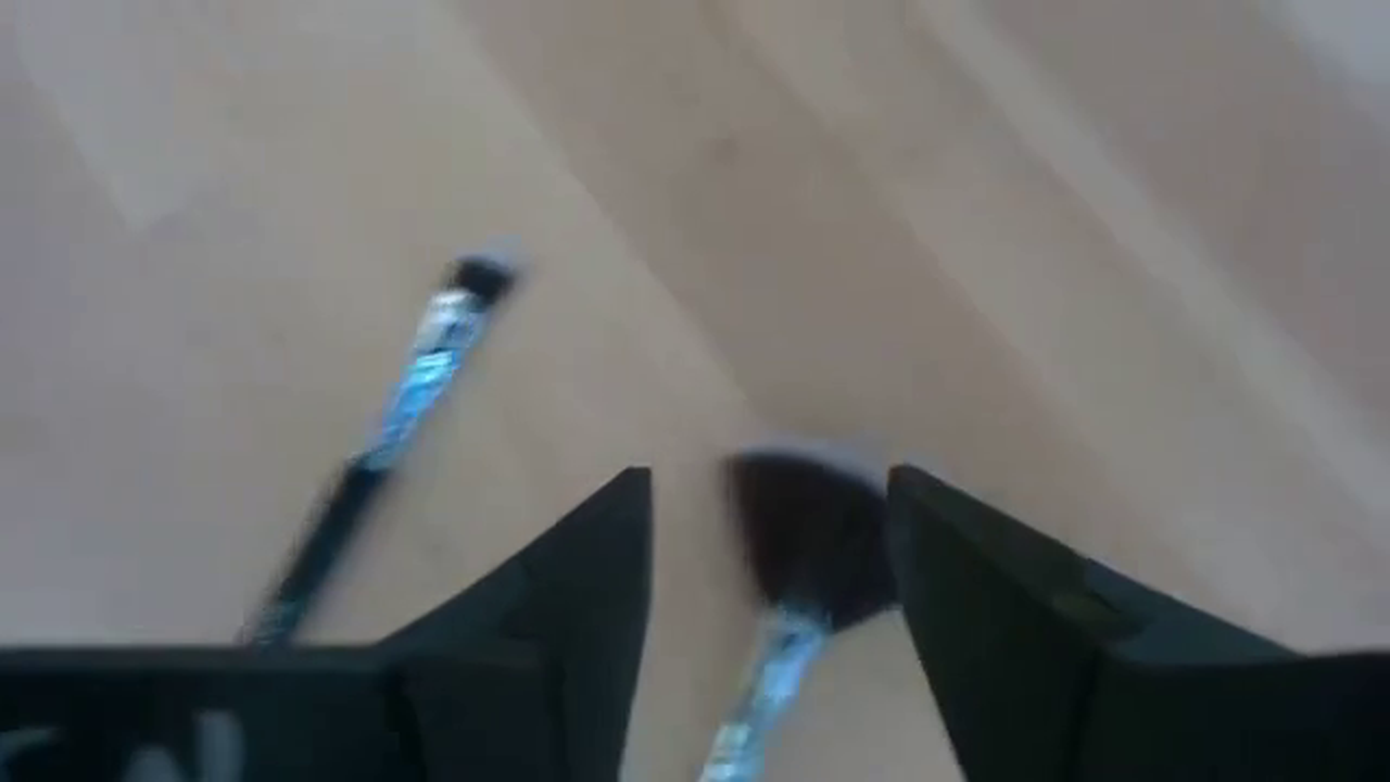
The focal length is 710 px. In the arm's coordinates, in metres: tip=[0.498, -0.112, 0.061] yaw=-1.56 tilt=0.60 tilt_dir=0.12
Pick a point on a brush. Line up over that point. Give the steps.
Brush: at (809, 500)
Where the gripper would land: (758, 528)
Error right in the picture ≈ 0.012 m
Error up in the picture ≈ 0.006 m
Picture right, in the arm's axes = (cos(yaw), sin(yaw)) = (cos(-1.56), sin(-1.56)) = (0.011, -1.000)
Picture up, in the arm's axes = (-sin(yaw), cos(yaw)) = (1.000, 0.011)
Move = error right * picture right + error up * picture up = 0.012 * (0.011, -1.000) + 0.006 * (1.000, 0.011) = (0.006, -0.012) m
New position = tip + move = (0.498, -0.112) + (0.006, -0.012) = (0.504, -0.124) m
Distance to move = sqrt(0.006^2 + (-0.012)^2) = 0.013 m
Lined up before the move (within 0.02 m)? 0.013 < 0.02, so yes
